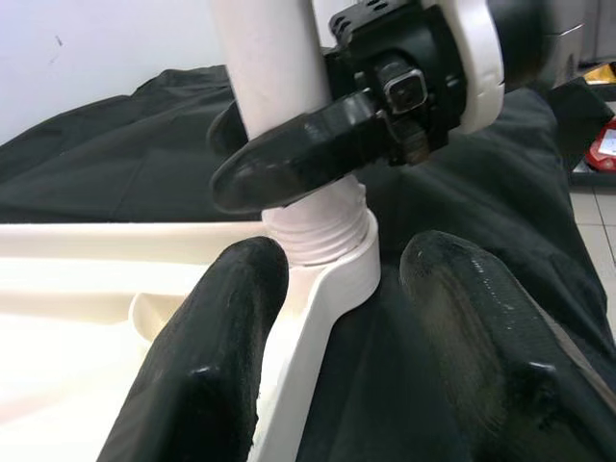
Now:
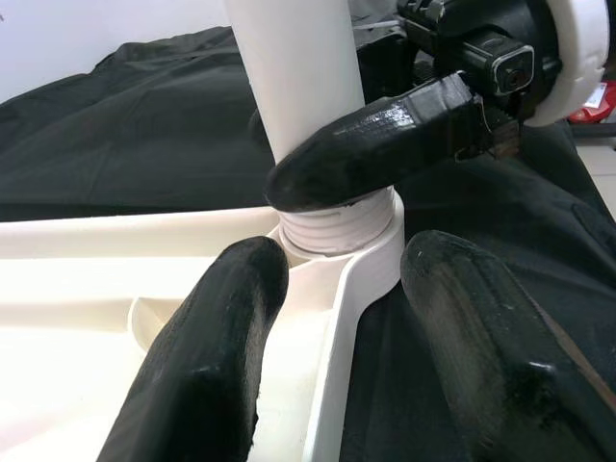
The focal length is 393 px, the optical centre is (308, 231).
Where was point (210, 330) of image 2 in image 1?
on the gripper
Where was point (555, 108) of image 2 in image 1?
moved
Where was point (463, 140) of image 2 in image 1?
moved
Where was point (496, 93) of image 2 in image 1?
moved
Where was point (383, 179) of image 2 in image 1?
moved
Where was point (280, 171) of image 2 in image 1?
moved
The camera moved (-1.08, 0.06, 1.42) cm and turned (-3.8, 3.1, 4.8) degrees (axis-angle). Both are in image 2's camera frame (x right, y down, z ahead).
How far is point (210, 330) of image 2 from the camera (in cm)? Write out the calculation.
Same point in image 1: it moves with the camera, so can't triangulate
Depth by eye ≈ 6.1 cm
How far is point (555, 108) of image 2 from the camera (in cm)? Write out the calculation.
Same point in image 1: it moved, so can't triangulate
Depth by eye ≈ 13.4 cm
